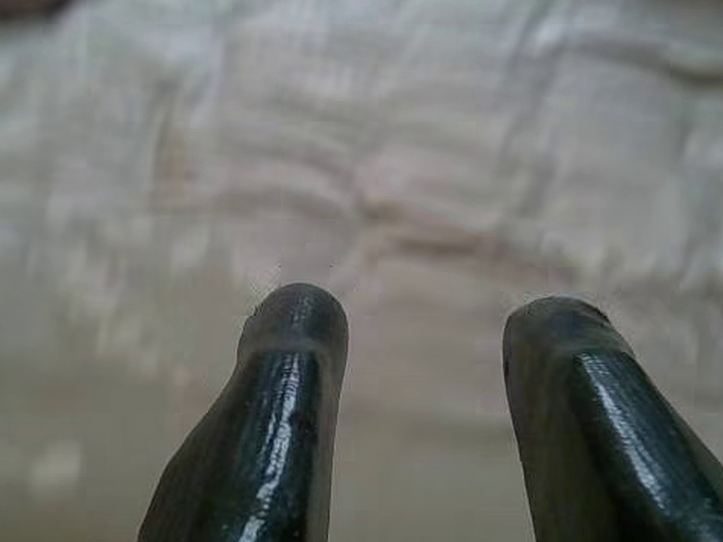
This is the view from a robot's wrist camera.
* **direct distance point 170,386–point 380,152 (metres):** 0.237
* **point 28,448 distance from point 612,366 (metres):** 0.294
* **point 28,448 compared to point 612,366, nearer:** point 612,366
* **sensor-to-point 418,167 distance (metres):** 0.455
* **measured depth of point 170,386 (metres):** 0.314
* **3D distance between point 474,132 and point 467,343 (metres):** 0.211
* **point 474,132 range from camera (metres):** 0.495
